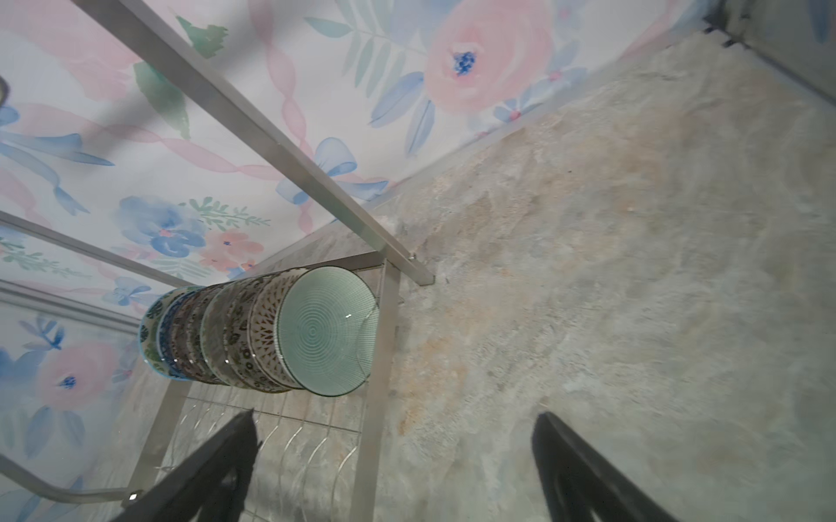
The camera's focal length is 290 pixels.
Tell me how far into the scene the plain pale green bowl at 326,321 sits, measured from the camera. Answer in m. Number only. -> 0.289
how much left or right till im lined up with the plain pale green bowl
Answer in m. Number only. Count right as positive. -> -0.065
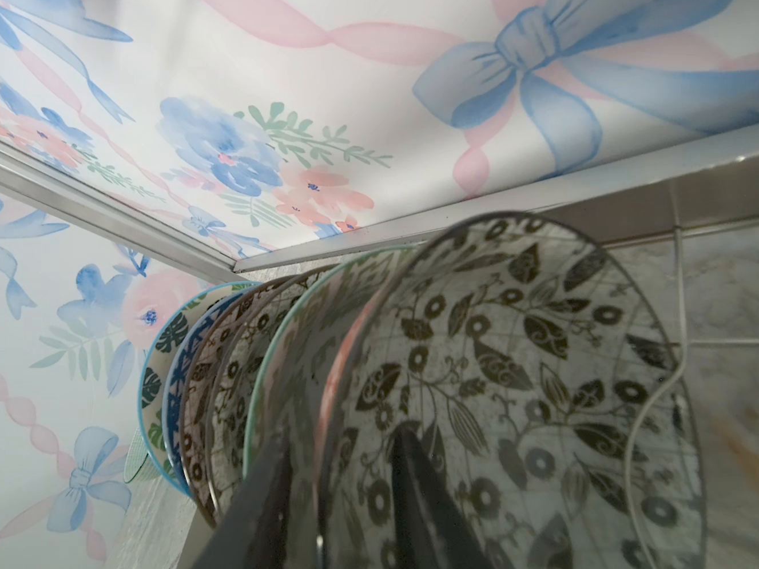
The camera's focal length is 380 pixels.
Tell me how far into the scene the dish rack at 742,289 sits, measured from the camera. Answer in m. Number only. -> 0.144
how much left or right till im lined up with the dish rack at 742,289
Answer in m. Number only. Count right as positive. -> +0.152
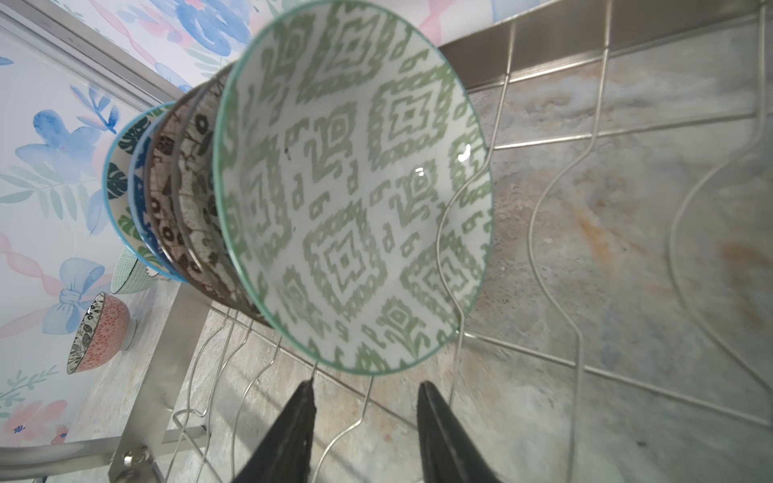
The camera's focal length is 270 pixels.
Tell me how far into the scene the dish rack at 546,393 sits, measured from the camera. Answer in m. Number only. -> 0.122
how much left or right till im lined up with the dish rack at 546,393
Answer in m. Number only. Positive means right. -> +0.083
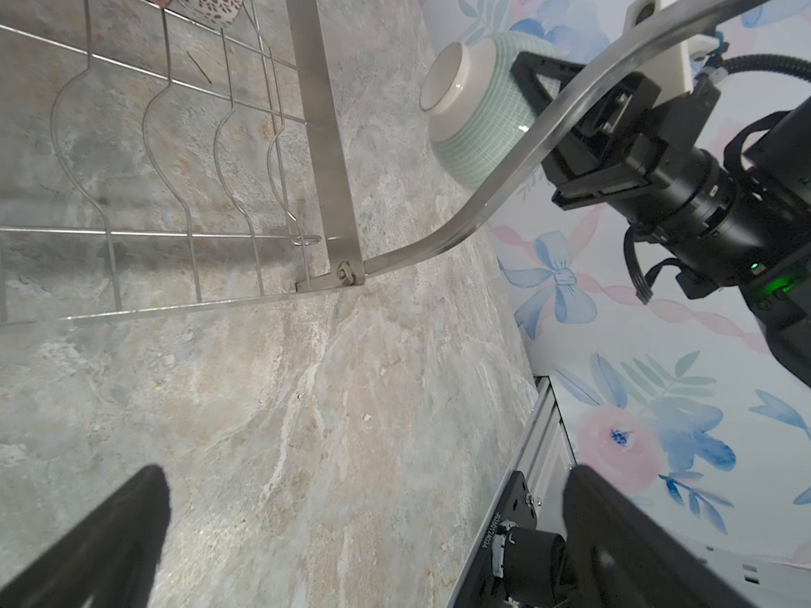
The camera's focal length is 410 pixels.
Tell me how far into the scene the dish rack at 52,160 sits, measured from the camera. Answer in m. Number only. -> 0.211
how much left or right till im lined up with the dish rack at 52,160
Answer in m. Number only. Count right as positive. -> -0.161
